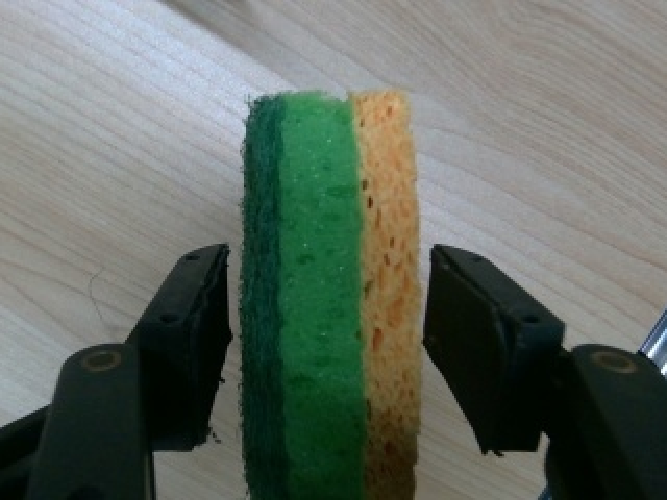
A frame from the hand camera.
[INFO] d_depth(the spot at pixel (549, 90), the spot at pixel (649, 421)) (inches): 4
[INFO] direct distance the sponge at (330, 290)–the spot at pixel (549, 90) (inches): 6
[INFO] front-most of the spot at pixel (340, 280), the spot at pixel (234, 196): spot at pixel (340, 280)
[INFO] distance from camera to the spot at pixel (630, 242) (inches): 7
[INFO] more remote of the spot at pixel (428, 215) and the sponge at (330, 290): spot at pixel (428, 215)
